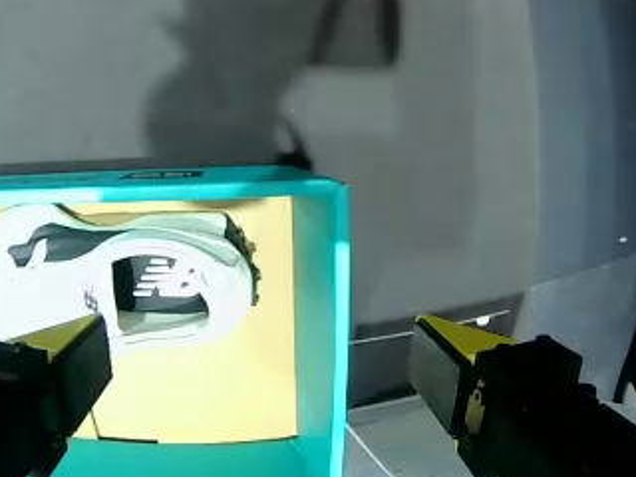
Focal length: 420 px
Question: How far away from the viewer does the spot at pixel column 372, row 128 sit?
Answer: I'd estimate 37.3 centimetres.

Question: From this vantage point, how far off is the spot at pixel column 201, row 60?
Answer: 32.5 centimetres from the camera.

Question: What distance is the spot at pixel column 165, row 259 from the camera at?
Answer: Its depth is about 30.5 centimetres.

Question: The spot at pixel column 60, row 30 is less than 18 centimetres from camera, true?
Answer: No

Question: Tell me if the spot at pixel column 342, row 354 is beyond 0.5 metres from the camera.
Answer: No

